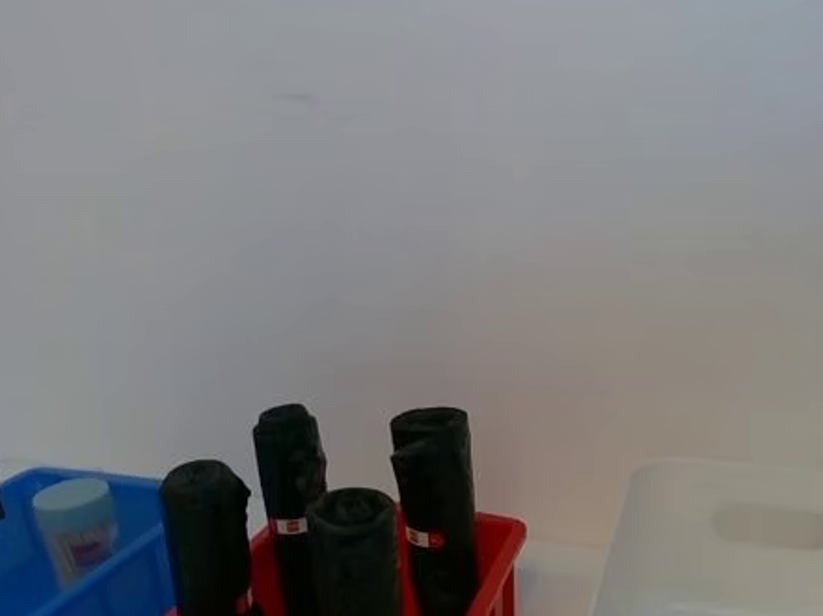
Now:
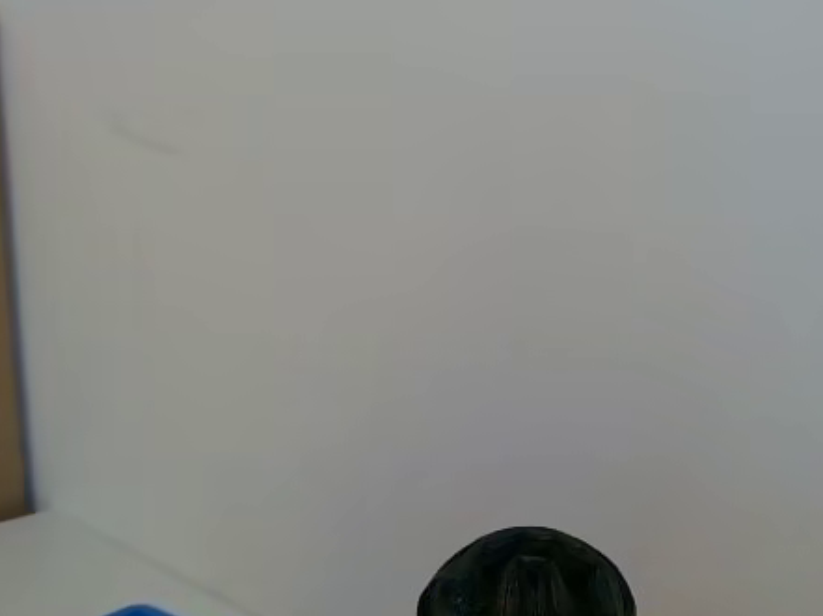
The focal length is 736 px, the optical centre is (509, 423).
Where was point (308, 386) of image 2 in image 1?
[137, 260]
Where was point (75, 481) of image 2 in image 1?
out of view
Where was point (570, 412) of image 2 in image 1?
[364, 231]
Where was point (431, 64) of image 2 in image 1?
out of view
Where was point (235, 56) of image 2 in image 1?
out of view
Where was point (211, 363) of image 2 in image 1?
[36, 260]
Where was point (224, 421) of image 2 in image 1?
[63, 311]
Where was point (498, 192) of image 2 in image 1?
[268, 60]
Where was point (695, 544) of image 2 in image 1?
[474, 311]
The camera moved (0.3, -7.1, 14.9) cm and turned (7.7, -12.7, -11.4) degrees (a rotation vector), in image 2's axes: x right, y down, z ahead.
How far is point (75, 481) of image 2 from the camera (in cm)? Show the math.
Same point in image 1: out of view, so can't triangulate
Depth ≈ 77.3 cm
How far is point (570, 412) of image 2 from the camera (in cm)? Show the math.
Same point in image 1: (364, 231)
Lens distortion: small
With the camera's turn undone = (364, 231) rotated by (-7.7, 12.7, 11.4) degrees = (559, 327)
Shift in y = 327 - 412 = -85 px
Pixels from centre = 327 - 423 = -96 px
Depth = (focal length · move down - pixels from centre · move ahead) / shift = (736 · (-7.1) - (-96) · 14.9) / (-85) = (-5225.6 - (-1430.4)) / (-85) = -3795.2 / (-85) = 44.6 cm
